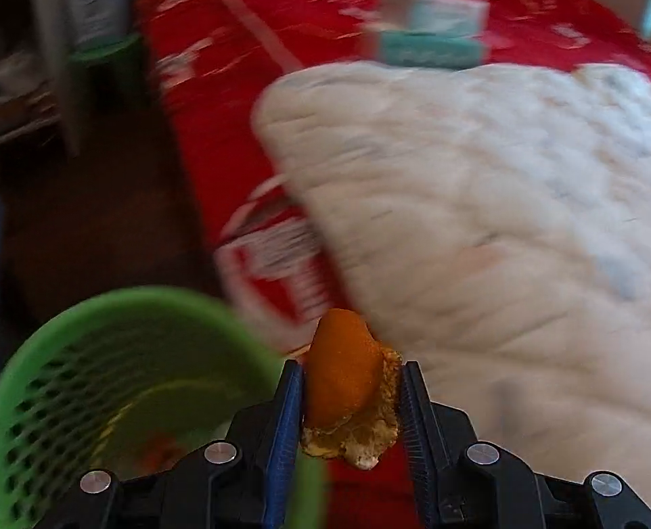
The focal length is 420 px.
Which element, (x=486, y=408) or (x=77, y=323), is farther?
(x=77, y=323)

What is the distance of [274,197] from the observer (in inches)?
14.60

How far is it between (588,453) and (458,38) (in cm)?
51.9

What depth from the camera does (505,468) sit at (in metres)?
0.070

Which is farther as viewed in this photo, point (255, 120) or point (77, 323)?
point (255, 120)

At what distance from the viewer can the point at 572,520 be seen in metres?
0.060

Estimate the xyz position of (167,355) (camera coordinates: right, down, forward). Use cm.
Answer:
(-14.7, 8.3, 36.1)

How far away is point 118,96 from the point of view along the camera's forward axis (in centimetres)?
141.3

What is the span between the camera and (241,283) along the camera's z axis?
13.58 inches

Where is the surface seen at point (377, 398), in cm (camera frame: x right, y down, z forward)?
(1.6, 4.1, 12.1)

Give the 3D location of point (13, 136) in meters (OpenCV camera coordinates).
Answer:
(-1.048, -0.423, 1.060)

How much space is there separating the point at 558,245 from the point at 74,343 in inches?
14.69

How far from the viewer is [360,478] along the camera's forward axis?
223 millimetres

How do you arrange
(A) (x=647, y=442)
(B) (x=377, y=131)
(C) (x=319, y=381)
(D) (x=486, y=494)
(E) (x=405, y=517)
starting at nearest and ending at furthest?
(D) (x=486, y=494)
(C) (x=319, y=381)
(A) (x=647, y=442)
(E) (x=405, y=517)
(B) (x=377, y=131)

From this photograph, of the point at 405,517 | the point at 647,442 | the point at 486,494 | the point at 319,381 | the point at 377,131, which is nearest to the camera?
the point at 486,494

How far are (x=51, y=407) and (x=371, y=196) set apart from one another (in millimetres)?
327

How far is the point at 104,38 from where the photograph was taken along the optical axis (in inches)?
47.65

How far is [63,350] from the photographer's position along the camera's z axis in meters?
0.294

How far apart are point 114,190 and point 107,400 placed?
0.916 metres

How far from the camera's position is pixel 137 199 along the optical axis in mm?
1083

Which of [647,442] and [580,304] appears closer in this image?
[647,442]

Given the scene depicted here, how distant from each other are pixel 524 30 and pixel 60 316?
38.38 inches

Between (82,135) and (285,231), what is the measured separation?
1.334 m
